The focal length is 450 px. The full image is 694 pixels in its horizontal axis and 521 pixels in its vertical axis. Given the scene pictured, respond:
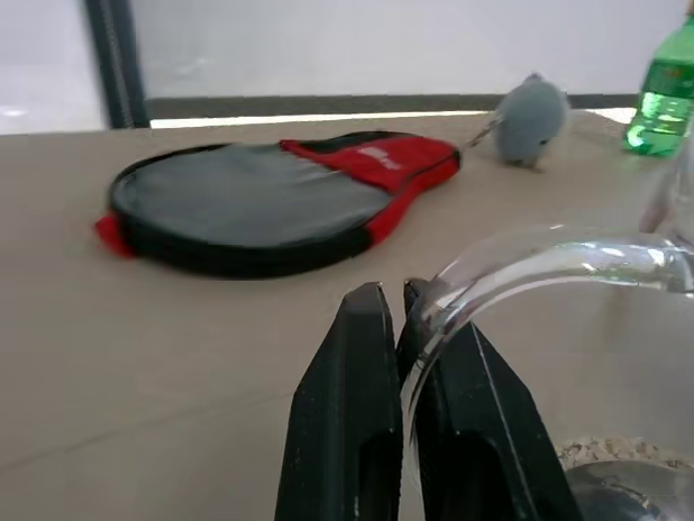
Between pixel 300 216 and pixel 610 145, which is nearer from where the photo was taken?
pixel 300 216

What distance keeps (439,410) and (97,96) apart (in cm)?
65.5

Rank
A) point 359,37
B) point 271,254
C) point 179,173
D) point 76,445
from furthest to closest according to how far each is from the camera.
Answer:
1. point 359,37
2. point 179,173
3. point 271,254
4. point 76,445

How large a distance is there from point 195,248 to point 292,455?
0.578 feet

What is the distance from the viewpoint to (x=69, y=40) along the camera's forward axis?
54.0 cm

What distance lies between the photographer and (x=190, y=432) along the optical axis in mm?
136

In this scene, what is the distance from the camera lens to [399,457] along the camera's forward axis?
0.196 feet

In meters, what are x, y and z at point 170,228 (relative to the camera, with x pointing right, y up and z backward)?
(-0.088, 0.016, -0.221)

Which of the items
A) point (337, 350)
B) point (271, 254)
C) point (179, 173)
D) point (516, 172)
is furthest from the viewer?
point (516, 172)

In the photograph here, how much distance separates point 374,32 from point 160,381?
2.159 feet

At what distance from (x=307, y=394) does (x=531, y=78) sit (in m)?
0.449

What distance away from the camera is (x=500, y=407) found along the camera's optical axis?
0.061 m

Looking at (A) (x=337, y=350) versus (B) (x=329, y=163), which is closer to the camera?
(A) (x=337, y=350)

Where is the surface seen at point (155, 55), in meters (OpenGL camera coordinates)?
(-0.251, 0.269, -0.582)

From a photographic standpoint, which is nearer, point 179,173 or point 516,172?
point 179,173

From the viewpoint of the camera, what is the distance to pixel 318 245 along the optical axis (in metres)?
0.233

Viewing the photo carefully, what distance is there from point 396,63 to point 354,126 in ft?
0.909

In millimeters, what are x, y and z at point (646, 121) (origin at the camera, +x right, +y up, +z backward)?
(335, 156, -491)

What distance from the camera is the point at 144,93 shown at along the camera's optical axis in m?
0.590

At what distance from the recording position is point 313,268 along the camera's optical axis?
233mm

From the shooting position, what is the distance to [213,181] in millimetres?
294

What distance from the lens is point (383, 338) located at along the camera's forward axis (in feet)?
0.228

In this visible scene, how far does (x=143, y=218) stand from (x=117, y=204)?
2.0 centimetres
